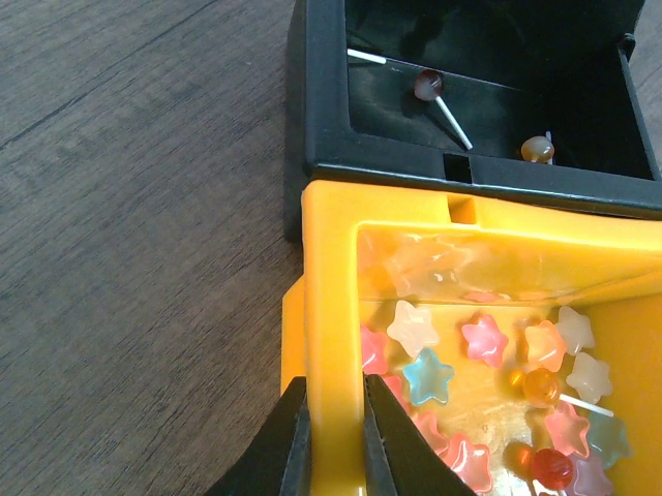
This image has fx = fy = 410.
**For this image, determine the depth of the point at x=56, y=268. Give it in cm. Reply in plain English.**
The camera is 13.2 cm from the point at x=56, y=268.

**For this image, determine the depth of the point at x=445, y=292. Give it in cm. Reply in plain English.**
The camera is 14.9 cm from the point at x=445, y=292.

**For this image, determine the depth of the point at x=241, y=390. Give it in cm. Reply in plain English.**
The camera is 13.9 cm from the point at x=241, y=390.

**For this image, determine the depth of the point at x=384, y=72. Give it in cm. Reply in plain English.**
The camera is 19.9 cm from the point at x=384, y=72.

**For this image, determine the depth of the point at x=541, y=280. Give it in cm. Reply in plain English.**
The camera is 13.8 cm from the point at x=541, y=280.

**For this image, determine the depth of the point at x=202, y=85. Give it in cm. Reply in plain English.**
The camera is 16.7 cm from the point at x=202, y=85.

